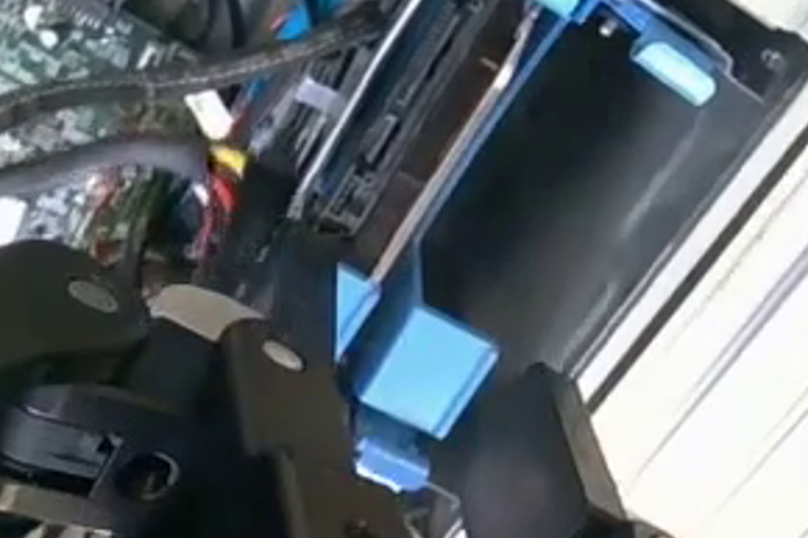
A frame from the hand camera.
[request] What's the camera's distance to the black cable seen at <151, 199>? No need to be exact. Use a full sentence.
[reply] From where the picture was taken, the black cable seen at <151, 199> is about 0.32 m away.
